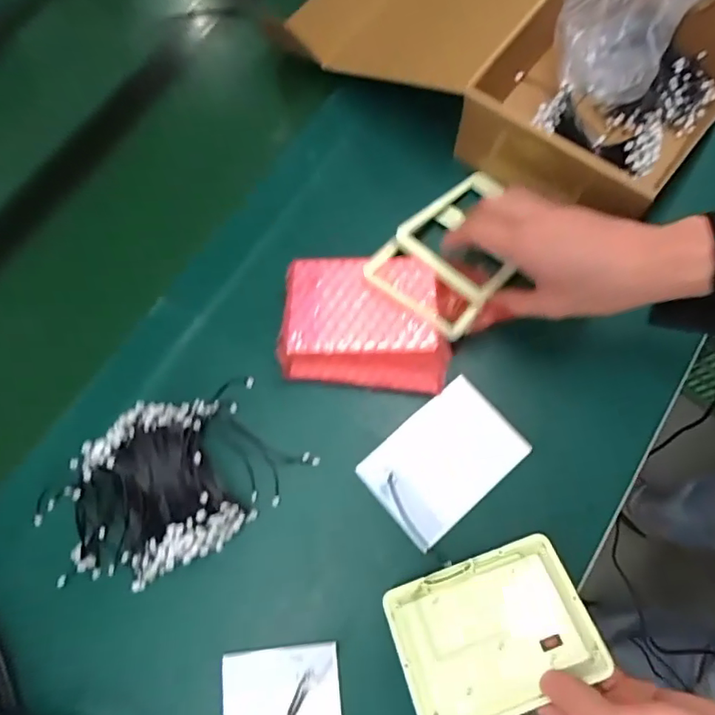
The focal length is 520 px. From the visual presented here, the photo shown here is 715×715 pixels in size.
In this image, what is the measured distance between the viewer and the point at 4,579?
0.421 meters

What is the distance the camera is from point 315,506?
1.444ft

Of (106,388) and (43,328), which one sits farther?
(43,328)

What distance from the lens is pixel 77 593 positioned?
1.366 feet

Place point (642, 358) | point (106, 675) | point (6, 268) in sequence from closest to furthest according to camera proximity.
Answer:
point (106, 675) → point (642, 358) → point (6, 268)

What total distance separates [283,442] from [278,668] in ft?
0.566

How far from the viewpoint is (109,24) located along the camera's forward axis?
25.46 inches

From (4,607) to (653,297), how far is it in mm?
543

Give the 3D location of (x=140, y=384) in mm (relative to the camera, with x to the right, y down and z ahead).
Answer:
(-198, 25, 477)

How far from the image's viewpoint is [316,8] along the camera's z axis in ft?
1.849

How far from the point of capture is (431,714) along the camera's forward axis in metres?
0.345

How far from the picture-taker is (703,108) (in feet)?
1.685

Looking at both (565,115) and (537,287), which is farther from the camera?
(565,115)

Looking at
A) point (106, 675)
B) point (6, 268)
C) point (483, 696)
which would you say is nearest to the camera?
point (483, 696)

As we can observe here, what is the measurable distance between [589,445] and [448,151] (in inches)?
12.23

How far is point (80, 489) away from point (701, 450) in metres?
1.255

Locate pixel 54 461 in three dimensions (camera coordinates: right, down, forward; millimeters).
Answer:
(-260, 89, 450)

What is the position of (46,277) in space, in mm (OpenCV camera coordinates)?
(-324, -83, 544)

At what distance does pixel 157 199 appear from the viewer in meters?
0.572

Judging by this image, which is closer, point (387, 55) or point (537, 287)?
point (537, 287)

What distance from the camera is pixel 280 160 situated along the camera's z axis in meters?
0.564

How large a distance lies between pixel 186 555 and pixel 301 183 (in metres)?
0.379

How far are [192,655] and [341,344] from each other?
26.6 cm
